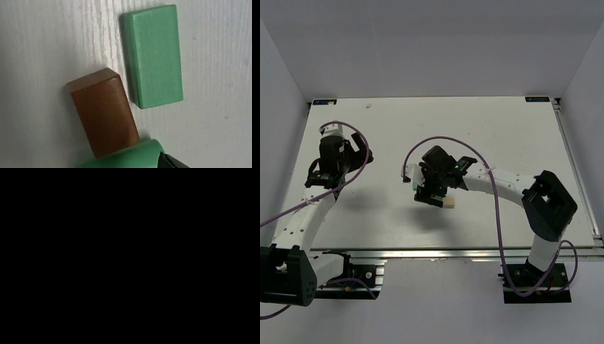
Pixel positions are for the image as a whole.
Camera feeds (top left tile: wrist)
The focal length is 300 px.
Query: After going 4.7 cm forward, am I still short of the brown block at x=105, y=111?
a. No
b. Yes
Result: a
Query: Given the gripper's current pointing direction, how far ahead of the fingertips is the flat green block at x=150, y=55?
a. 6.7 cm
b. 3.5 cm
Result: a
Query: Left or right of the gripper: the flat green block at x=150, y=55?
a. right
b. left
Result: a
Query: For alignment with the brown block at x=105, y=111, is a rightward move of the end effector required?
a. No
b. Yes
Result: b
